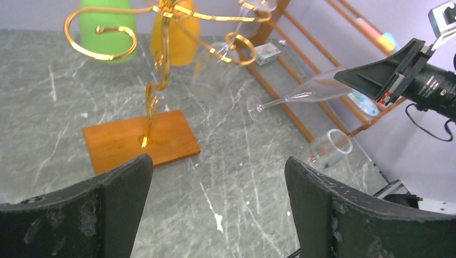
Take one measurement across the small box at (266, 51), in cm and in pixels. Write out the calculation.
Actual size ≈ 6.6 cm
Opposite edges: (264, 44), (269, 62)
Apparent size = √((269 - 264)² + (62 - 44)²) = 19 px
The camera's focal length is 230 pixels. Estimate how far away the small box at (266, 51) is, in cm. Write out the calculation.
Depth = focal length · actual size / apparent size = 230 · 6.6 / 19 = 79.9 cm
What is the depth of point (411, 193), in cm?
75.5
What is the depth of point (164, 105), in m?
0.578
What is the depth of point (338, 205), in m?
0.077
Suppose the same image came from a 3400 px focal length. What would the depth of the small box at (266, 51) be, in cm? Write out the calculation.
Depth = focal length · actual size / apparent size = 3400 · 6.6 / 19 = 1181.1 cm
